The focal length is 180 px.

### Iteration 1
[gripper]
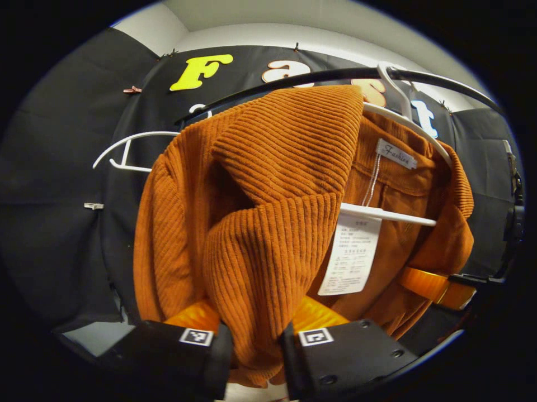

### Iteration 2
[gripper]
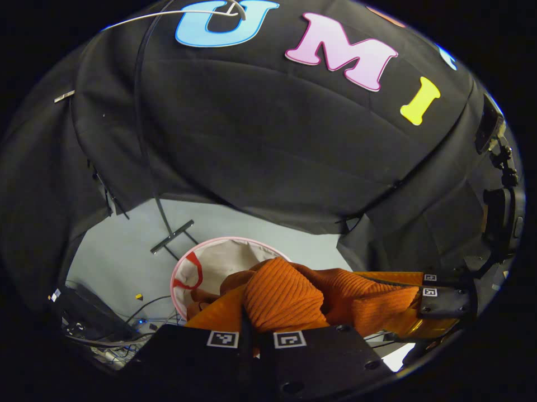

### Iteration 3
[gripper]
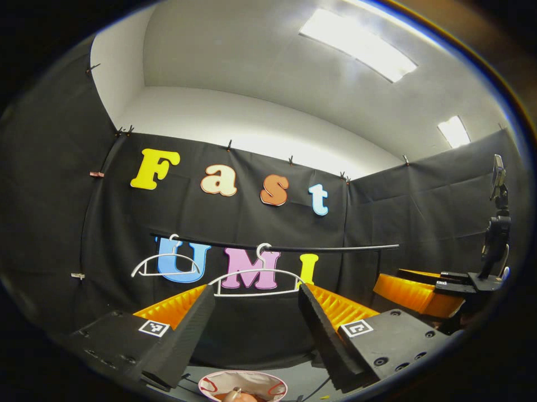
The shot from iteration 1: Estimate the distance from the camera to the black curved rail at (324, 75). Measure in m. Depth: 0.166 m.
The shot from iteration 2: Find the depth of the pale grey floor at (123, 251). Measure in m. About 0.728 m from the camera.
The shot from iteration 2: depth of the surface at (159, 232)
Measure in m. That's 0.860 m.
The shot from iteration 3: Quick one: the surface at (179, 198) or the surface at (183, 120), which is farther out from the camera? That's the surface at (183, 120).
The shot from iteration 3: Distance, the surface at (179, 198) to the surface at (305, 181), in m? Around 0.956 m.
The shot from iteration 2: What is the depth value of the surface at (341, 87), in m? I'd estimate 0.407 m.
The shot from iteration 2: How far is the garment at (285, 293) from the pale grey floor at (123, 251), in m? Around 1.074 m.
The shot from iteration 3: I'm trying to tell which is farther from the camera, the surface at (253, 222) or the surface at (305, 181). The surface at (305, 181) lies farther out.
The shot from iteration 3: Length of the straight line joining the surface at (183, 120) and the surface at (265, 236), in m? It's about 1.687 m.
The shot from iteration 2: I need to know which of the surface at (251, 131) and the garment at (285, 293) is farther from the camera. the surface at (251, 131)
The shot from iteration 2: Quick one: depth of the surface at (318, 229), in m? That's 1.040 m.
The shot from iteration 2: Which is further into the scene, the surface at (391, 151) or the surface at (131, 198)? My answer is the surface at (131, 198).
